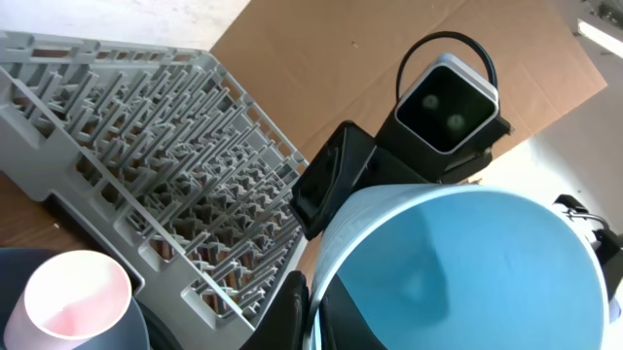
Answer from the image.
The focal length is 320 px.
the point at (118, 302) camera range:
28 cm.
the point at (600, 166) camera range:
308 cm.
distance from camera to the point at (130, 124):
51 cm.
